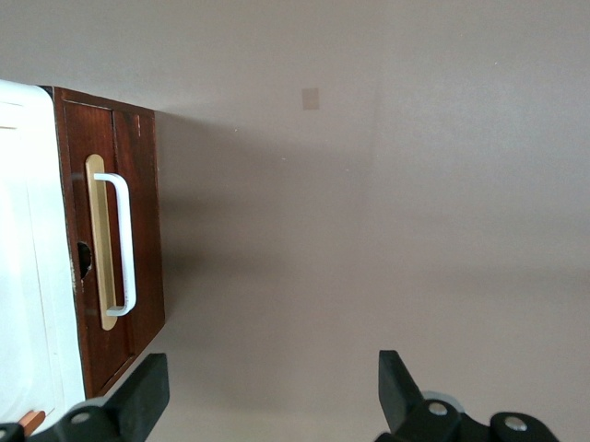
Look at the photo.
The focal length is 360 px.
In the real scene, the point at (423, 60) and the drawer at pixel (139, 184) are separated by 16.8 inches, point to point.
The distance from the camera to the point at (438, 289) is 22.1 inches.
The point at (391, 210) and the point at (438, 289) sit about 5.9 inches from each other.
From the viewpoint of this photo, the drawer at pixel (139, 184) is 19.4 inches away.
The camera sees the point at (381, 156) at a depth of 20.5 inches.
